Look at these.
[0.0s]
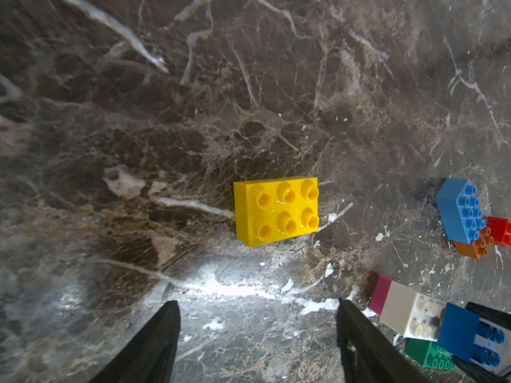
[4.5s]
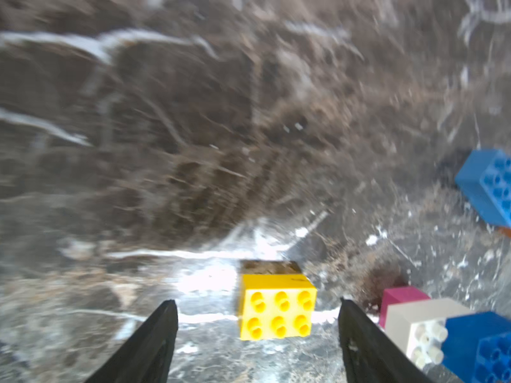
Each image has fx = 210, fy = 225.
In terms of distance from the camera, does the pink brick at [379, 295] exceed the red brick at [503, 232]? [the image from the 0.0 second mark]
No
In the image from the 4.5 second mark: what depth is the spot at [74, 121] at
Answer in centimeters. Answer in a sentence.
I'd estimate 11.4cm.
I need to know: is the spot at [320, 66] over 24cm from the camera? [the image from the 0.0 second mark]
No
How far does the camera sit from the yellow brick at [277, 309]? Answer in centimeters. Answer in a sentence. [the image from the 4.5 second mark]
Its depth is about 13.6cm.
